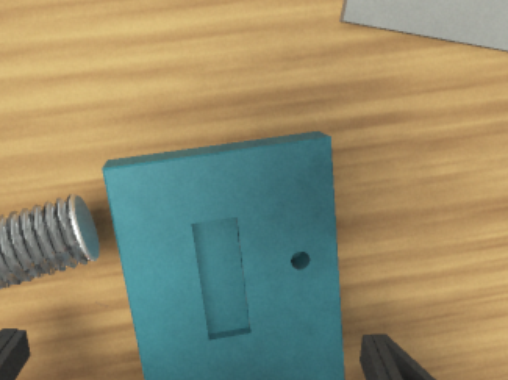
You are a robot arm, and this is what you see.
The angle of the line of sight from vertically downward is 17 deg.
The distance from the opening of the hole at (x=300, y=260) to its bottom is 8mm.
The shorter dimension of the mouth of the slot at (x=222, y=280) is 11mm.
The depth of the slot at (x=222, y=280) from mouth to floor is 3mm.
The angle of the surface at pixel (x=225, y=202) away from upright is 90 deg.
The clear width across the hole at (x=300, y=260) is 5mm.
